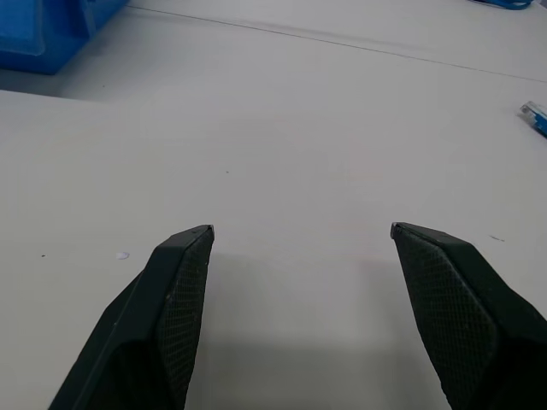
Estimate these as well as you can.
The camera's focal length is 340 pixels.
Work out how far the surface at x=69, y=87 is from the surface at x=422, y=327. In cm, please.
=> 20.7
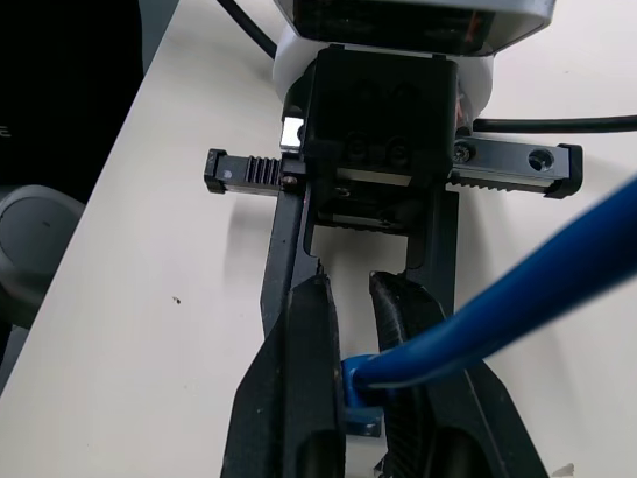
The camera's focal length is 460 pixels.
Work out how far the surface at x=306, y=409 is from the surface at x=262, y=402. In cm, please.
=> 0.7
